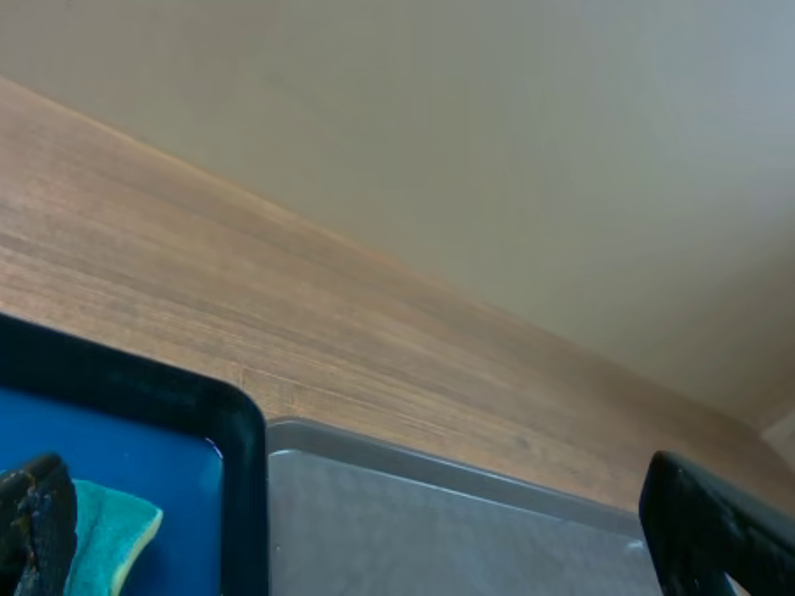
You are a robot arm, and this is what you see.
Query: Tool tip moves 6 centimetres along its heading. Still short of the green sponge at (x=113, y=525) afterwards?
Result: yes
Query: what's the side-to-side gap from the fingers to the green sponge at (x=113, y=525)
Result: Approximately 9.3 centimetres left.
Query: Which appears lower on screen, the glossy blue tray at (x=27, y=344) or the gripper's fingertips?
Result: The gripper's fingertips are lower in the photo.
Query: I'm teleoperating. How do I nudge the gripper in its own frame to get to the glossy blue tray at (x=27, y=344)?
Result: Move 15.4 centimetres left, 6.9 centimetres down and 15.2 centimetres forward.
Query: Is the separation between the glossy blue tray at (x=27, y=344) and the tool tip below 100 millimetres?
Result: no
